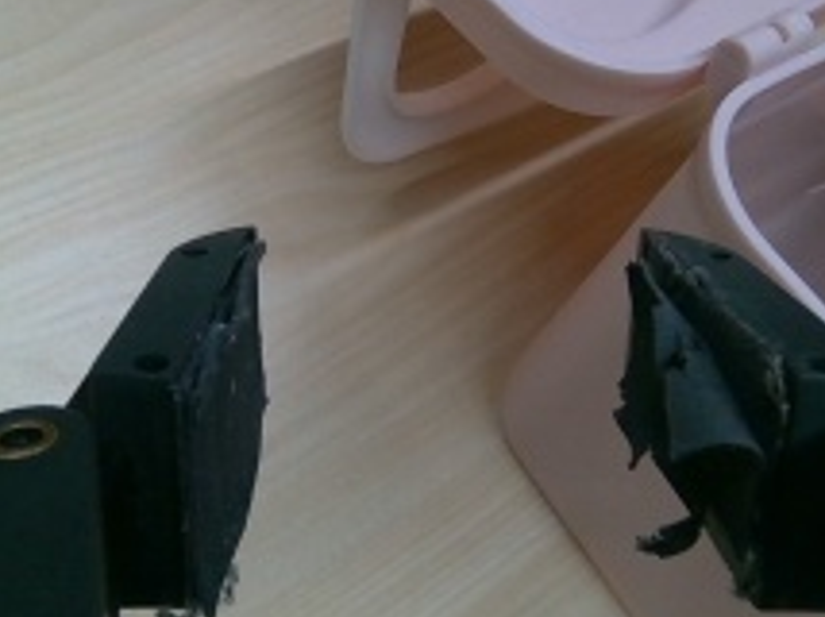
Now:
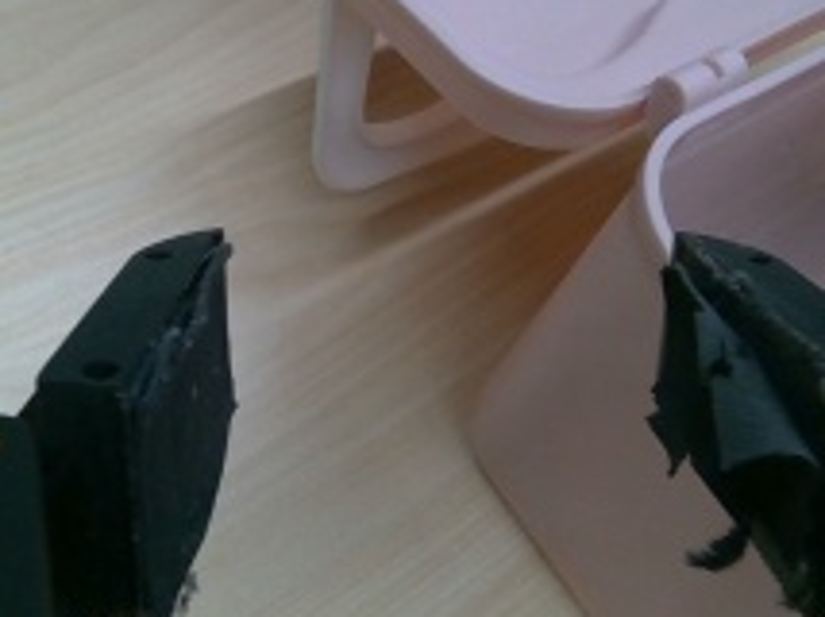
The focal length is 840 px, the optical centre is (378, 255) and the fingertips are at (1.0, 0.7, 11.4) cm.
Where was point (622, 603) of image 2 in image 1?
[658, 587]
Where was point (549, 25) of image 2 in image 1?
out of view
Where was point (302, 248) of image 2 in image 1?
[328, 220]
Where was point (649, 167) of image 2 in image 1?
[714, 133]
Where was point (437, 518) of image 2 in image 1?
[466, 499]
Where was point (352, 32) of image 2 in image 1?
out of view
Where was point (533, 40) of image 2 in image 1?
[579, 4]
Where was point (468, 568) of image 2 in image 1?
[498, 551]
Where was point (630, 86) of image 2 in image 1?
[687, 50]
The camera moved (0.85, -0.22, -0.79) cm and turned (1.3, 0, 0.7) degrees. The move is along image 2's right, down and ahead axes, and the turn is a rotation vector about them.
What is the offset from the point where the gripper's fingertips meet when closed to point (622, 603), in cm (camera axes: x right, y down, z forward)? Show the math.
Match in image 1: (658, 587)
Lens distortion: small
Without the rotation = (658, 587) rotated by (-1.3, 0, -0.7) degrees = (665, 606)
Parallax in x = 665 - 622 = 43 px
Pixels from centre = 665 - 378 = 287 px
Depth = (focal length * move right - pixels from centre * move ahead) / parallax = (840 * 0.85 - 287 * (-0.79)) / 43 = (714 - (-226.73)) / 43 = 940.73 / 43 = 21.9 cm
Right of the camera = (x - centre x) * depth / focal length = (622 - 378) * 21.9 / 840 = 6.4 cm
Down from the camera = (y - centre y) * depth / focal length = (603 - 255) * 21.9 / 840 = 9.1 cm
Offset = (right, down, depth) - fingertips = (6.4, 9.1, 21.9) - (1.0, 0.7, 11.4) = (5.4, 8.4, 10.5) cm
Between the fingers? no
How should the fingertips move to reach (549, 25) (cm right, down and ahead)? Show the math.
Match in image 1: out of view, so can't triangulate
Depth ~ 21.7 cm
Right of the camera = (x - centre x) * depth / focal length = (549 - 378) * 21.7 / 840 = 4.4 cm
Down from the camera = (y - centre y) * depth / focal length = (25 - 255) * 21.7 / 840 = -5.9 cm
Offset = (right, down, depth) - fingertips = (4.4, -5.9, 21.7) - (1.0, 0.7, 11.4) = (3.4, -6.6, 10.3) cm
Between the fingers? no
